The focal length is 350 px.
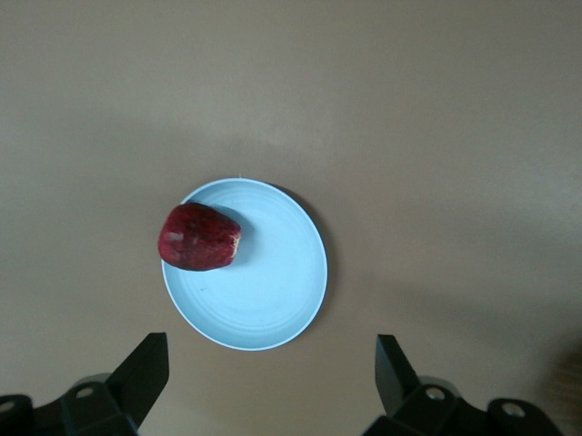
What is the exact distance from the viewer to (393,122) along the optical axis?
0.360 meters

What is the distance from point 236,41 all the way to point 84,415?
15.15 inches

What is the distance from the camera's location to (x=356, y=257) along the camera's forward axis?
0.389 meters

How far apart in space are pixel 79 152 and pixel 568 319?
593 mm

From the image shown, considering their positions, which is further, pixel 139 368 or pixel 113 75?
pixel 113 75

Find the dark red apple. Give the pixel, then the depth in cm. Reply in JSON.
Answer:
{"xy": [201, 238], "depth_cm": 36.3}

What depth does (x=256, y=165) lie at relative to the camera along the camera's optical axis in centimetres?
40.1

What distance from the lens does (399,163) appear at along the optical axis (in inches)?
14.33

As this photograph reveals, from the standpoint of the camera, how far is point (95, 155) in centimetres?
45.0

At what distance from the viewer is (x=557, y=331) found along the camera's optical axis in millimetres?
351

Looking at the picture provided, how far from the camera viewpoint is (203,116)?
40.8 cm

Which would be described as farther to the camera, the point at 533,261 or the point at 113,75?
the point at 113,75

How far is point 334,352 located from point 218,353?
0.149 metres

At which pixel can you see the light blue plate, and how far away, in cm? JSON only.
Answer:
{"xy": [291, 310], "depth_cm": 40.3}

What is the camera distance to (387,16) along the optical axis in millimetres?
347

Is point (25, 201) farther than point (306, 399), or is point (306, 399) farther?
point (25, 201)

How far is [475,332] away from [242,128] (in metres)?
0.336

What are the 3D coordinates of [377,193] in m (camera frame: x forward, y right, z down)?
(0.374, 0.089, -0.030)

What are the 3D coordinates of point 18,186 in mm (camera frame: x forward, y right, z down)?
(487, -384, -49)
